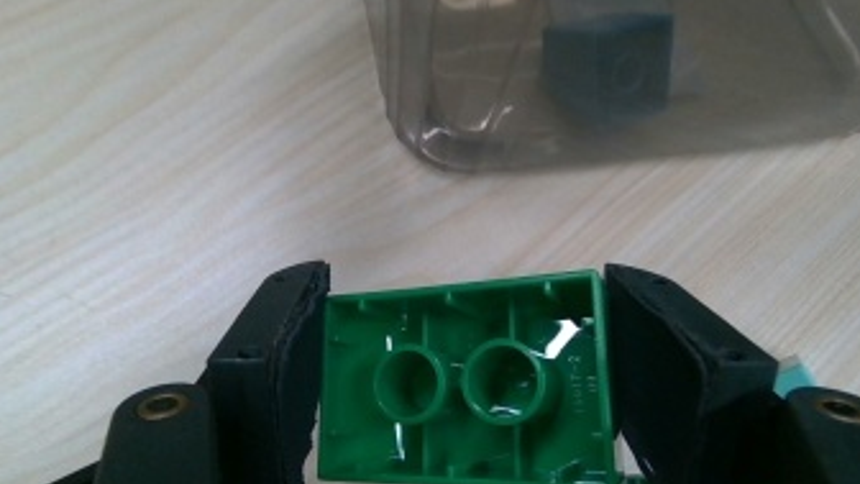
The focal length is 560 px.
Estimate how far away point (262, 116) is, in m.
0.193
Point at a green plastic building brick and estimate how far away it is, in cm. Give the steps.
Pixel: (423, 405)
Endpoints: (323, 382), (607, 382)
Apparent size = 607 - 323 = 284 px
Actual size ≈ 4.5 cm
Distance = focal length * actual size / apparent size = 560 * 4.5 / 284 = 8.9 cm
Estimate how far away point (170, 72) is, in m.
0.196
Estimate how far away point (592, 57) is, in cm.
21.4
